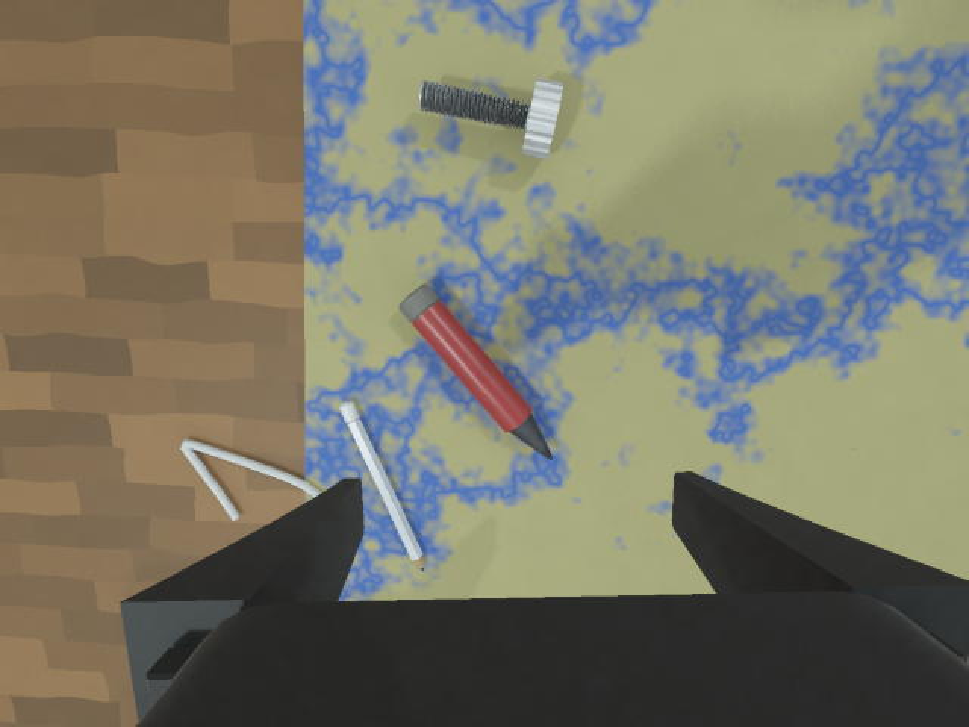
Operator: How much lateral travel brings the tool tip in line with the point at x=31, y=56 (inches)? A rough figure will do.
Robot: Should be 9 inches left.
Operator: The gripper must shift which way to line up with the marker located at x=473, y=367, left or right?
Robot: Hmm, left.
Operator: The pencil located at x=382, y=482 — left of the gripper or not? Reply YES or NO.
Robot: YES
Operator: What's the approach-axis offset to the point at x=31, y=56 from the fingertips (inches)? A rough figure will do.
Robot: 4 inches or so.
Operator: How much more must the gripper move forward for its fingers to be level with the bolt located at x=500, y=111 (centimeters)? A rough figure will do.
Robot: Around 8 centimeters forward.
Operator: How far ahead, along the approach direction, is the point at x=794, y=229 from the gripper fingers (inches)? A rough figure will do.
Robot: Something like 3 inches.
